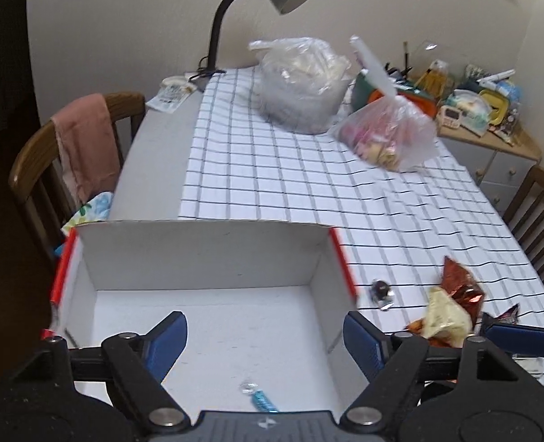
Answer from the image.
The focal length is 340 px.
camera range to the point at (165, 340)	0.114 metres
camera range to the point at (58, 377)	0.066 metres
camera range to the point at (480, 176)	1.009 metres
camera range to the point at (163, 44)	0.896 metres
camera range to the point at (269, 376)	0.328 metres
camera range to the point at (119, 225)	0.311 metres
